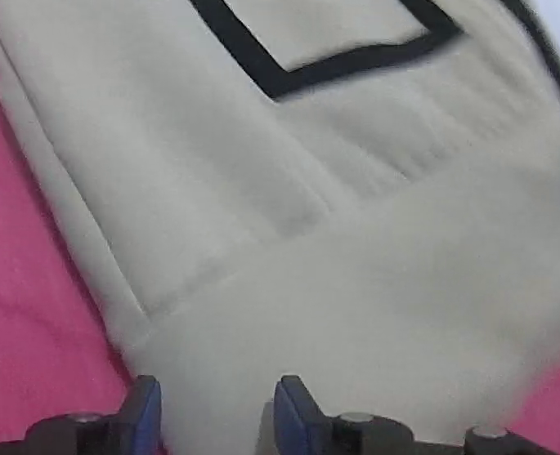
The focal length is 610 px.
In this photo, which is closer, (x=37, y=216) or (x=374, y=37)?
(x=37, y=216)

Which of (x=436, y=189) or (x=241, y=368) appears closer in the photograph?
(x=241, y=368)

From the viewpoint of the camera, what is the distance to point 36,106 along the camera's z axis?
0.21 meters

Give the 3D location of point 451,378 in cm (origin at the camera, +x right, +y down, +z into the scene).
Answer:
(6.5, 5.5, 21.7)

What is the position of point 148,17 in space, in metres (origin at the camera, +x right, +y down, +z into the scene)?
(-0.053, -0.087, 0.238)

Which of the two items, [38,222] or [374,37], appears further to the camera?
[374,37]

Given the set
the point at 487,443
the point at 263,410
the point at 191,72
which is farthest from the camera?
the point at 191,72

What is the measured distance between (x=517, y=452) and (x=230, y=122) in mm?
170

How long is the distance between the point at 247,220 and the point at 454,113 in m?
0.11

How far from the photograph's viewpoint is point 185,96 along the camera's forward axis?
0.751ft

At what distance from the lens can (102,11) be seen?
9.16 inches

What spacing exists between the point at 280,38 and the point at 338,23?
0.03 metres

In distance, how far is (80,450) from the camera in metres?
0.09

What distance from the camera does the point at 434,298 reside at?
0.751 feet

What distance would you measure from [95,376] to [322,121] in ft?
0.44

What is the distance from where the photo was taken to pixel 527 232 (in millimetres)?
255

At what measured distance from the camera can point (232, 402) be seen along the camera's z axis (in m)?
0.19

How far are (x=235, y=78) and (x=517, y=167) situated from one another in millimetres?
131

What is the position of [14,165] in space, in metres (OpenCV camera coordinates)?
(-0.099, -0.024, 0.215)

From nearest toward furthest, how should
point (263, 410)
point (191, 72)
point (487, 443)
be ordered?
point (487, 443)
point (263, 410)
point (191, 72)

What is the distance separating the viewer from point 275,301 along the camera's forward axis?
0.21 meters

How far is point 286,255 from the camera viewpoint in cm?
21.6

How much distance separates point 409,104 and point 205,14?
9.6 cm
